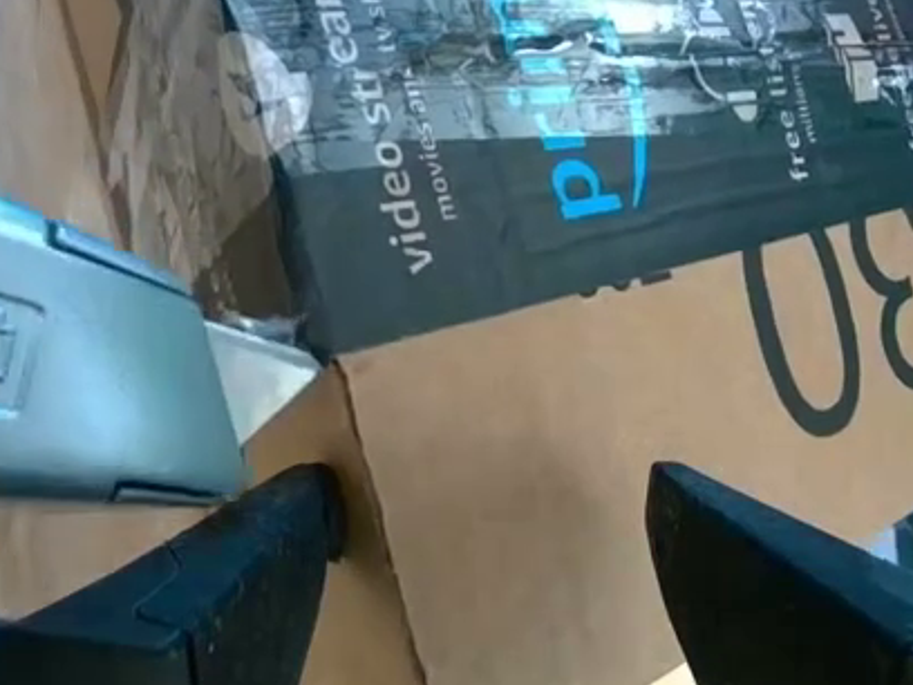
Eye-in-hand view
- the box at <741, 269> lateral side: Right
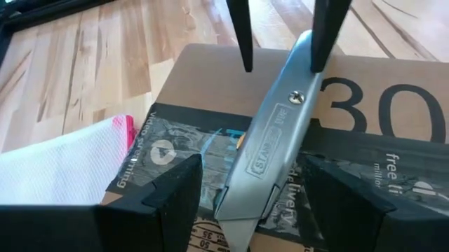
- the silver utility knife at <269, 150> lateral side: Right
